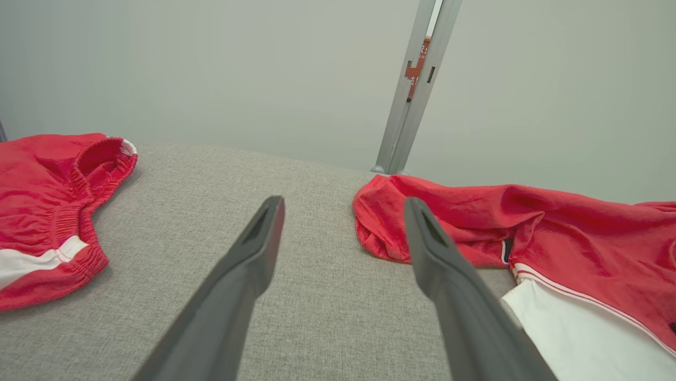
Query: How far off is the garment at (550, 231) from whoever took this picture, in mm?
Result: Its depth is about 292 millimeters.
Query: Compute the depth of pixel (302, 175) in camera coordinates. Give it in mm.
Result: That's 391 millimeters.
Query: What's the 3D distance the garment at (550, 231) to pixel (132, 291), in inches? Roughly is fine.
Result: 14 inches
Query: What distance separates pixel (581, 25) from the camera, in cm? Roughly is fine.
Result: I'd say 61 centimeters.
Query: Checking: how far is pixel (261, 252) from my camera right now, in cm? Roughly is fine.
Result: Approximately 8 centimeters.
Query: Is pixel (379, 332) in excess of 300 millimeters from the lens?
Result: no
